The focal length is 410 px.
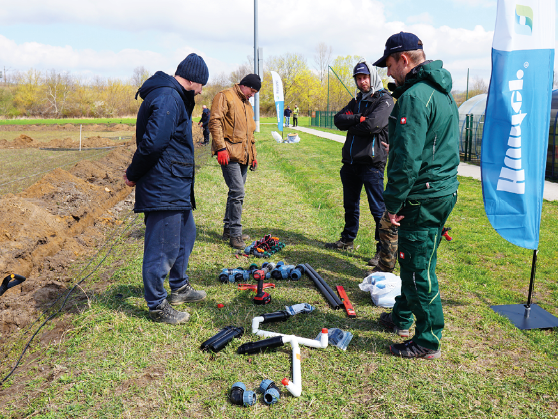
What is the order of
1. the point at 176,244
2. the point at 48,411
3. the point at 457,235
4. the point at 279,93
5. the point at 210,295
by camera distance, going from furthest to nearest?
the point at 279,93 > the point at 457,235 > the point at 210,295 > the point at 176,244 > the point at 48,411

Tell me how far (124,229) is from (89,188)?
2464 mm

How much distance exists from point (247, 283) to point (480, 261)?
306cm

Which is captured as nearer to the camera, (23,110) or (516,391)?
(516,391)

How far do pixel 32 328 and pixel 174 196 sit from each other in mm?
1916

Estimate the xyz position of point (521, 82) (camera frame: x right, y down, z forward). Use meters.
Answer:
(2.09, -1.10, 3.47)

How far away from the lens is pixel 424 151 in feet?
9.45

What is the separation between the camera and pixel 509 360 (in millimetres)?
3095

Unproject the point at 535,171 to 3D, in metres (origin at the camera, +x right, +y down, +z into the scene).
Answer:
(2.27, -0.33, 3.56)

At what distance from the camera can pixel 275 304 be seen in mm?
4052

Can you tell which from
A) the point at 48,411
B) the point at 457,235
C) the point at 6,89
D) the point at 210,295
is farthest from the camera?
the point at 6,89

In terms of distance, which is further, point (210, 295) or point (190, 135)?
point (210, 295)

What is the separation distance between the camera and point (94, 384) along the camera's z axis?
285 cm

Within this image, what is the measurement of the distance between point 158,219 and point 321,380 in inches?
71.6

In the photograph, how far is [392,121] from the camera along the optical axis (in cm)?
296

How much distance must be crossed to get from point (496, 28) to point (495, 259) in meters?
3.06

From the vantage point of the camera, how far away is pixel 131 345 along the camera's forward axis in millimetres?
3303

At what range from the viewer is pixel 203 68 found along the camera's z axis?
3.55m

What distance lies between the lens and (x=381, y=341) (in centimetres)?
336

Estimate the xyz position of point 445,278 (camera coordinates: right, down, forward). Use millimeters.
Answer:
(1941, 803, 4696)

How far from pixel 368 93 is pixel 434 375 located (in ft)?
10.6

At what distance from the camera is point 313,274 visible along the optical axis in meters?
4.58

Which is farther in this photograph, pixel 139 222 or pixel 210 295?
pixel 139 222
